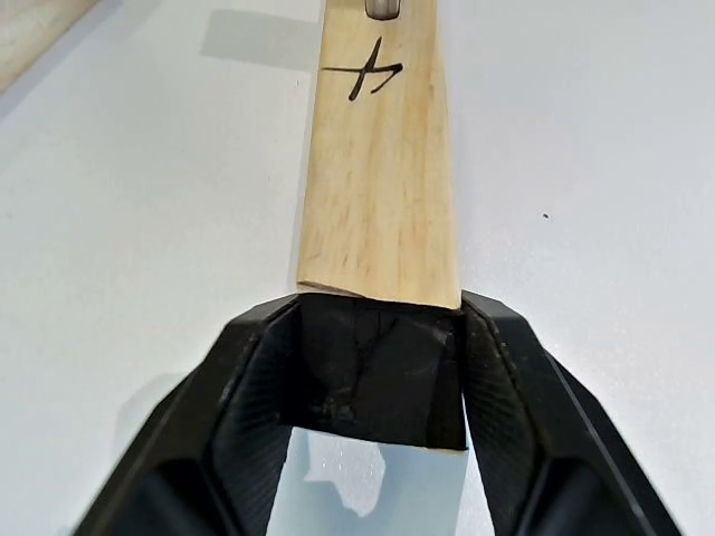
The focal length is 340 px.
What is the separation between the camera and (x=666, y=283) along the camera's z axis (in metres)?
0.123

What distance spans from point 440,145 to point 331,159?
0.035 metres

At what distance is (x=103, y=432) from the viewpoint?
4.25 inches

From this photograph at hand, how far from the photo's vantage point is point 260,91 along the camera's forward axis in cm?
15.3

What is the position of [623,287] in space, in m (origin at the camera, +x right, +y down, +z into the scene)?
(0.090, 0.002, 0.122)

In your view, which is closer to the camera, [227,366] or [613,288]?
[227,366]

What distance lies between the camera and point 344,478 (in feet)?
0.331

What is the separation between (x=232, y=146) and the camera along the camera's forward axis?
0.143 meters

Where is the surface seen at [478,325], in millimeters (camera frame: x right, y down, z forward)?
(25, 10, 78)

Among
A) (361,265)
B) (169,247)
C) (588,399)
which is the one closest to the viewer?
(588,399)

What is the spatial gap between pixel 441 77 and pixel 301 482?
0.137m

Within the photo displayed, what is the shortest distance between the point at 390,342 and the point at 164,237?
10.0 centimetres

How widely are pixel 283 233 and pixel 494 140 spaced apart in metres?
0.095

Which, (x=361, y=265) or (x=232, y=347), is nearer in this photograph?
(x=232, y=347)

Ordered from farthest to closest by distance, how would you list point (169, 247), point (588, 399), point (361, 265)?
1. point (169, 247)
2. point (361, 265)
3. point (588, 399)

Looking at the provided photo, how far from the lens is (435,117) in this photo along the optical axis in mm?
110

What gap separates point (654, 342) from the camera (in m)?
0.114

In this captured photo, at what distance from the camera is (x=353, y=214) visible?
0.327ft

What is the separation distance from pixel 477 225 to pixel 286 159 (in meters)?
0.082

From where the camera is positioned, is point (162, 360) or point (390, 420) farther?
point (162, 360)

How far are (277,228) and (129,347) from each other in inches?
2.59

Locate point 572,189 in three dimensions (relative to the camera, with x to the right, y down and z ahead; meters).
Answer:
(0.079, -0.037, 0.135)

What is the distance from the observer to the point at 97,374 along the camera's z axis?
0.373ft
